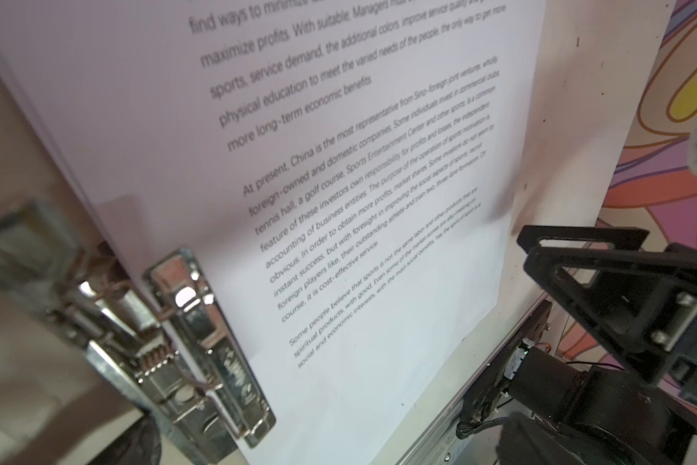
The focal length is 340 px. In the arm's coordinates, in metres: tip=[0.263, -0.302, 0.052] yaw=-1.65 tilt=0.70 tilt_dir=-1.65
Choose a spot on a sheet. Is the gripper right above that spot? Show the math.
Sheet: pixel (273, 100)
Going straight down, the gripper lands at: (254, 363)
Gap right in the image ≈ 0.017 m
Gap up in the image ≈ 0.078 m
Image right, in the arm's axes = (cos(yaw), sin(yaw)) = (cos(-1.65), sin(-1.65)) = (-0.079, -0.997)
Image up, in the arm's axes = (-sin(yaw), cos(yaw)) = (0.997, -0.079)
Move = gap right · image right + gap up · image up = 0.017 · (-0.079, -0.997) + 0.078 · (0.997, -0.079) = (0.076, -0.023) m
Goal = tip + move = (0.263, -0.302) + (0.076, -0.023) = (0.339, -0.325) m
Distance to move = √(0.076² + (-0.023)²) = 0.079 m
Lined up (within 0.02 m)? 0.079 ≥ 0.02, so no
